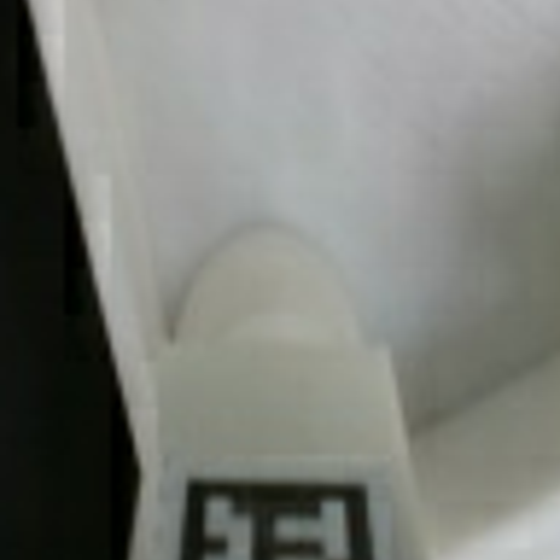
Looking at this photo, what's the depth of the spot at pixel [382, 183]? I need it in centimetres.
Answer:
15.1 centimetres.
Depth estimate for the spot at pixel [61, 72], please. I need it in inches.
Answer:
4.6 inches.
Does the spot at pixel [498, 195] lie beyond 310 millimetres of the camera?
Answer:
No.
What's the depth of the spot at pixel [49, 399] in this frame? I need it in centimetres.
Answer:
15.3 centimetres.
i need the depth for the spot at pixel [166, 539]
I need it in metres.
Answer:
0.084 metres.
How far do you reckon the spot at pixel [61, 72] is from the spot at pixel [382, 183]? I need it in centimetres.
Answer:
5.6 centimetres.
